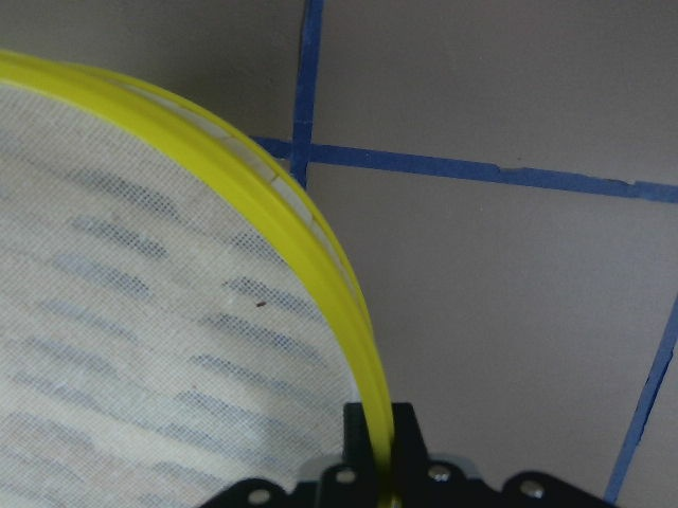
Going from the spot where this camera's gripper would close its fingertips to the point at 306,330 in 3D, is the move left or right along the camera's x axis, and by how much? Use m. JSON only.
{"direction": "left", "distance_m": 0.024}

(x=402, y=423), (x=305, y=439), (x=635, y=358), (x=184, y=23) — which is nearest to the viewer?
(x=402, y=423)

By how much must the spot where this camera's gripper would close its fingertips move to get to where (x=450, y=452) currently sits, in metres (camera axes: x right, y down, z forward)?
(0.060, 0.076, 0.169)

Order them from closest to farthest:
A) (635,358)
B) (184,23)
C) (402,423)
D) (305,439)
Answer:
1. (402,423)
2. (305,439)
3. (184,23)
4. (635,358)

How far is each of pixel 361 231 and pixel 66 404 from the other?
164mm

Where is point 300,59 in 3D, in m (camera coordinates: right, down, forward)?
(-0.023, -0.098, 0.250)

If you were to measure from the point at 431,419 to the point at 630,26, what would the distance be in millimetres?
252

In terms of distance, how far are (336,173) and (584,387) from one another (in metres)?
0.209

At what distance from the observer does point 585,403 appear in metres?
0.315

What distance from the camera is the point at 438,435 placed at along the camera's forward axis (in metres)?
0.325

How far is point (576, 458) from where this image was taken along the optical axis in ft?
1.081

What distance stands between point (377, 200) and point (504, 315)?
105 millimetres

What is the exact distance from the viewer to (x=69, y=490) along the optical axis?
19.3 cm

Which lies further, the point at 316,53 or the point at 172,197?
the point at 316,53

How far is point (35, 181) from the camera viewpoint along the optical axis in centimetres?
15.4

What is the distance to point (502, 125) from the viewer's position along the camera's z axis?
260mm

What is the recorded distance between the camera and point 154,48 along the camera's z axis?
0.814 feet

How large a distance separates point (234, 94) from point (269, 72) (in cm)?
2.2

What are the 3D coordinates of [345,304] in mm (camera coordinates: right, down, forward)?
(0, 14, 130)

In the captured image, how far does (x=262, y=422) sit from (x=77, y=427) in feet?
0.246

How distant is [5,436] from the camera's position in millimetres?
184

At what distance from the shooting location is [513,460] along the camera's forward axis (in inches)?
13.05

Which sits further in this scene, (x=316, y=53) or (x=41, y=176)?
(x=316, y=53)

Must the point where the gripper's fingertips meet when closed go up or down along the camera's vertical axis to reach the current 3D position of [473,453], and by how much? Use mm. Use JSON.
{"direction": "down", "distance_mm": 76}

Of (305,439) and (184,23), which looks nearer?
(305,439)

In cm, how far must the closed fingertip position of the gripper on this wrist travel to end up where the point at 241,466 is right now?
5.9

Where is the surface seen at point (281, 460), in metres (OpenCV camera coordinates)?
(-0.023, 0.077, 0.178)
